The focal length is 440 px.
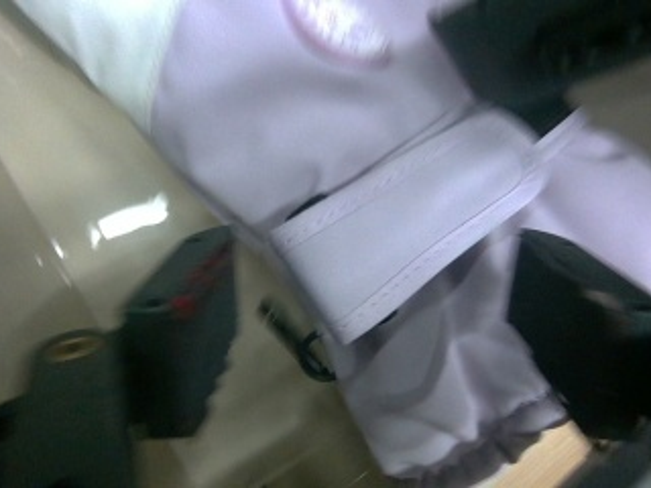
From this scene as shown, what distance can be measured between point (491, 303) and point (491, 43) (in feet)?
0.17

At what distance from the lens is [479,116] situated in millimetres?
104

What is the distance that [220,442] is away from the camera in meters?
0.15

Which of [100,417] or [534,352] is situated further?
[534,352]

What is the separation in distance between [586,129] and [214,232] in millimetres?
90

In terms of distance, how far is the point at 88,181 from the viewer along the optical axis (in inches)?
6.18

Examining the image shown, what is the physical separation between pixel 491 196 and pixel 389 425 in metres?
0.05

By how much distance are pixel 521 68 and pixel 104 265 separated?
0.14 metres

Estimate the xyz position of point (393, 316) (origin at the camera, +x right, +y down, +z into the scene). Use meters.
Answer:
(0.014, 0.015, 0.092)

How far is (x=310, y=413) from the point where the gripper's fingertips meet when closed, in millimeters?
66

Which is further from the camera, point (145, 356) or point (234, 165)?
point (234, 165)

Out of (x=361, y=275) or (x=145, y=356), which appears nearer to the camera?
(x=145, y=356)

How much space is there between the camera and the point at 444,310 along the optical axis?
0.09 m

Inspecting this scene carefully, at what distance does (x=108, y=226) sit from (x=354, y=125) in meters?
0.11

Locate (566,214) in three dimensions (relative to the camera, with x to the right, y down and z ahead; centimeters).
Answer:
(5.3, -0.7, 9.6)

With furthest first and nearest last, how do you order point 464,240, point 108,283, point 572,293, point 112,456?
1. point 108,283
2. point 464,240
3. point 572,293
4. point 112,456

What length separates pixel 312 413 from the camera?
5.99 inches

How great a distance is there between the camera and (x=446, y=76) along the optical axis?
0.311 ft

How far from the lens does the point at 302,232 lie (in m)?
0.08

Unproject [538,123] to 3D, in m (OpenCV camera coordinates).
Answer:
(0.047, -0.027, 0.096)

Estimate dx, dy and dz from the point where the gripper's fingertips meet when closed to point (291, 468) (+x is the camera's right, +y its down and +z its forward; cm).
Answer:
(-2.3, 6.8, 3.4)

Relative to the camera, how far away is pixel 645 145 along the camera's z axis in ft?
0.66

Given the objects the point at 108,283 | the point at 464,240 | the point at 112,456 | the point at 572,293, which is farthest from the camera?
the point at 108,283

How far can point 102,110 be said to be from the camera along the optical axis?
0.16m

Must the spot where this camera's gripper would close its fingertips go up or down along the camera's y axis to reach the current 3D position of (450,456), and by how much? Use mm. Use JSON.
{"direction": "down", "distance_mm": 37}

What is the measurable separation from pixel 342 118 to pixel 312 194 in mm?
16

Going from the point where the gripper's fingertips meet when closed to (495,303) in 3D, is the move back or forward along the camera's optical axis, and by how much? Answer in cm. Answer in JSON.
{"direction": "back", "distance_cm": 2.0}
